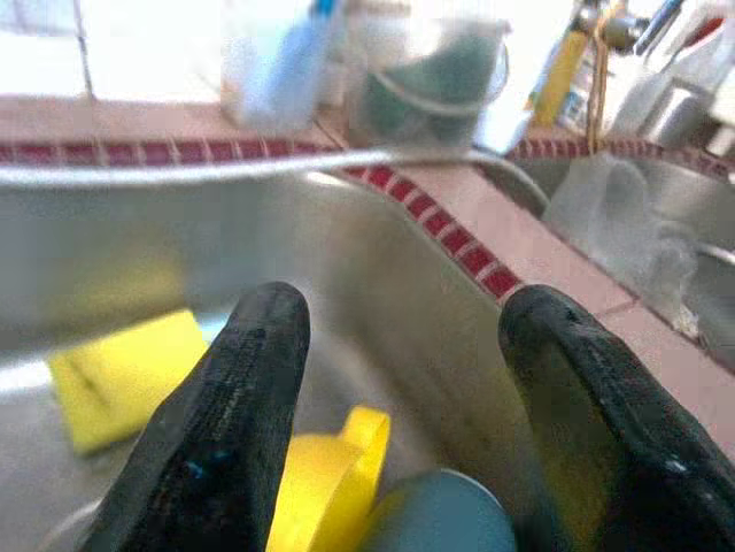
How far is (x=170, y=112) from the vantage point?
0.31 m

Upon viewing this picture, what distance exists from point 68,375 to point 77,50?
7.91 inches

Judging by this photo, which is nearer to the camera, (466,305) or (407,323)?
(466,305)

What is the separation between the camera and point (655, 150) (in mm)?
566

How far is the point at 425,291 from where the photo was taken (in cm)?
29.1

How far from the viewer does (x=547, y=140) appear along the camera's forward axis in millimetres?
464

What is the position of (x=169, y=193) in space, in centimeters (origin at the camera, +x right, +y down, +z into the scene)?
(-11.6, -4.9, 27.0)

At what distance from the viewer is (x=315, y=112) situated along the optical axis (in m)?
0.32

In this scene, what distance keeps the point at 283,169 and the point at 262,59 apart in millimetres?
68

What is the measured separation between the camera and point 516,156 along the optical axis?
0.41m

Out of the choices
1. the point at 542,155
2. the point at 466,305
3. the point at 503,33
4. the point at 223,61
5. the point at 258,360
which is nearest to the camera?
the point at 258,360

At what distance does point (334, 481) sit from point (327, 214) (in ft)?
0.59

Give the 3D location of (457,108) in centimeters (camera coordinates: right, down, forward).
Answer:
(6.0, -11.2, 30.6)

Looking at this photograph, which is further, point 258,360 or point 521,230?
point 521,230

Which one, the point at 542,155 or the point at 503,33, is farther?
the point at 542,155

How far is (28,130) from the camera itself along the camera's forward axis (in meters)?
0.25

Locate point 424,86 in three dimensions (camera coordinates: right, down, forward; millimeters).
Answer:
(36, -121, 292)

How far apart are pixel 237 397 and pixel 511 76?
36.5 cm

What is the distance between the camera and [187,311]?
1.093ft

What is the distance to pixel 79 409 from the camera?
27.6 centimetres

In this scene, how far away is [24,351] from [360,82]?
0.888ft

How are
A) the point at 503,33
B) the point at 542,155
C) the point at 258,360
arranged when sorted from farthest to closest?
the point at 542,155 > the point at 503,33 > the point at 258,360

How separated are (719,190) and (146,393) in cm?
64.0
